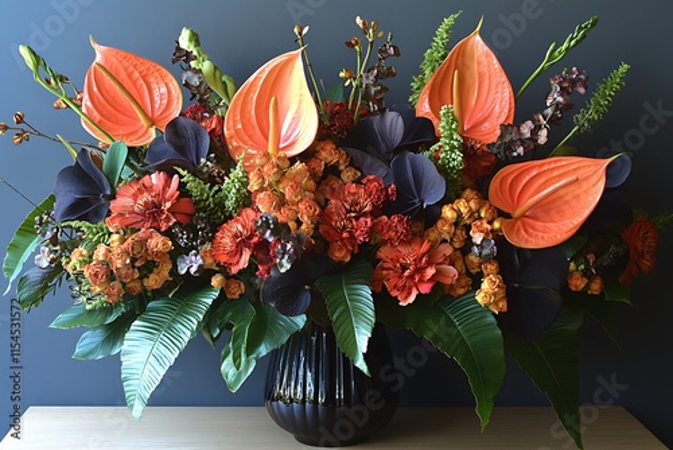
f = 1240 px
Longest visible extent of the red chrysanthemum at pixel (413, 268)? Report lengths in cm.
about 9.7 centimetres
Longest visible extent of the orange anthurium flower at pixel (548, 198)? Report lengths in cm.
about 16.1 centimetres
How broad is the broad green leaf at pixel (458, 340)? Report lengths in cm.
about 7.3 centimetres
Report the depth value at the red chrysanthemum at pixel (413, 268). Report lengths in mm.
about 1495 millimetres
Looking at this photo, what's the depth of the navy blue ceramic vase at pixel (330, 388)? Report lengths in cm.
about 162.7 centimetres
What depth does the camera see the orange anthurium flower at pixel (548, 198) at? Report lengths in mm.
about 1528 millimetres
